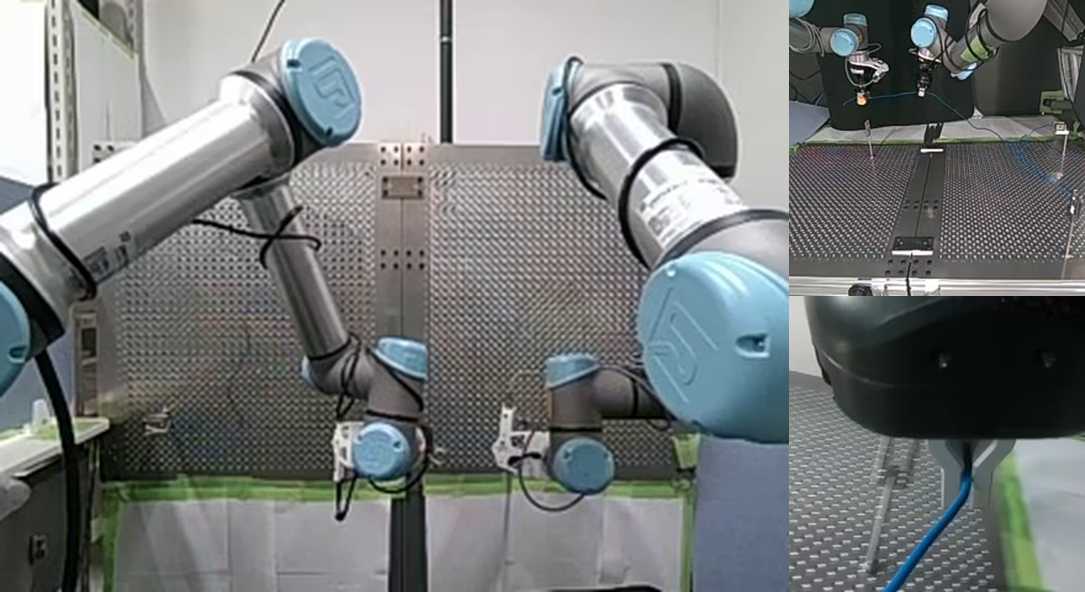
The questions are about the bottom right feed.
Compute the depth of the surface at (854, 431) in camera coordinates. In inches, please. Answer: It's roughly 28.3 in from the lens.
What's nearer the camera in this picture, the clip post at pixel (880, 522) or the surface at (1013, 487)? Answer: Going with the clip post at pixel (880, 522).
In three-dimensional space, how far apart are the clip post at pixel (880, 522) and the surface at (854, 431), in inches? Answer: Close to 11.5 in.
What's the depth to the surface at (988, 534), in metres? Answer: I'd estimate 0.578 m.
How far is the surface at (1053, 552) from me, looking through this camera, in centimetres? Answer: About 58.4 cm.
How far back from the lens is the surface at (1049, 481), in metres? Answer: I'd estimate 0.744 m.
